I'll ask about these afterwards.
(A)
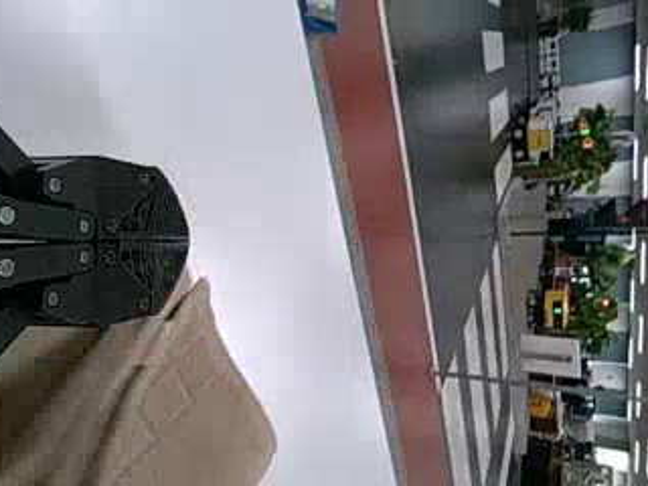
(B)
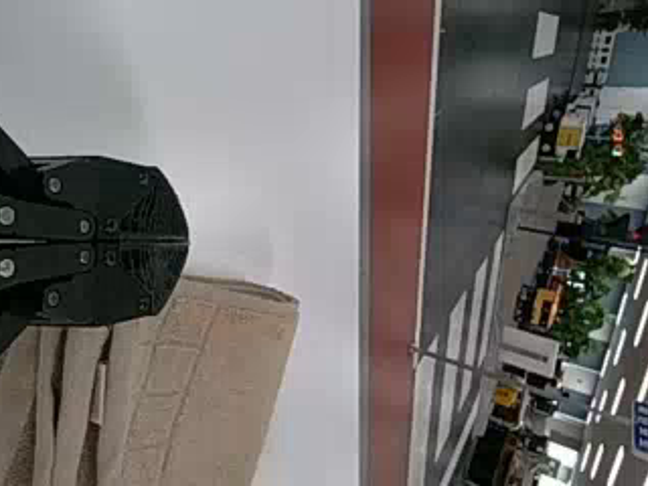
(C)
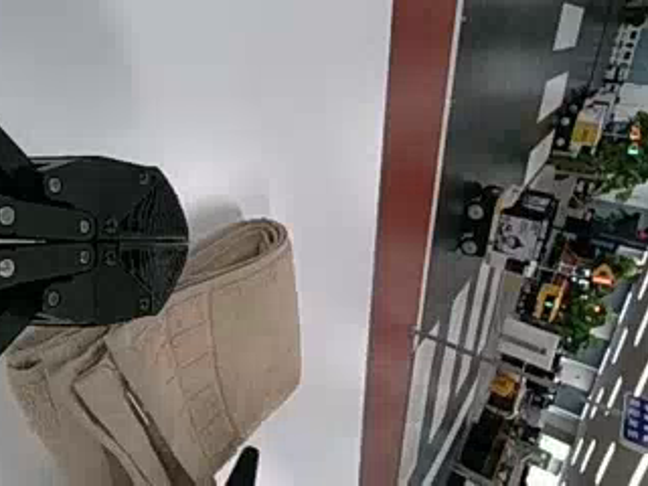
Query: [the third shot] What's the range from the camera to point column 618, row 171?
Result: 7.8 m
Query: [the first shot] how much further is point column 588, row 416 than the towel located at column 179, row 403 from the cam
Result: 10.4 m
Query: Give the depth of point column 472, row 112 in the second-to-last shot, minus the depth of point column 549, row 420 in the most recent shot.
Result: -8.1 m
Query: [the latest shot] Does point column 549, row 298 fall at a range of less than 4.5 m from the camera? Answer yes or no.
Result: no
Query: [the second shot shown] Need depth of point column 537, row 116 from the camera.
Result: 7.2 m
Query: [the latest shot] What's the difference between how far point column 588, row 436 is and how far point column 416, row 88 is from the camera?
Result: 8.8 m
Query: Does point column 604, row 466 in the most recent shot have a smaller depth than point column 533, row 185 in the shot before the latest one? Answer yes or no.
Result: no
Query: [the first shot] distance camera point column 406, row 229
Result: 3.1 m
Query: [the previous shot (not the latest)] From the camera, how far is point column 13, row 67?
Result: 0.2 m
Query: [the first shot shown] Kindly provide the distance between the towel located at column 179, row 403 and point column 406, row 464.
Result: 3.2 m
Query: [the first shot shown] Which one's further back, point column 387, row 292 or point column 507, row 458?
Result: point column 507, row 458
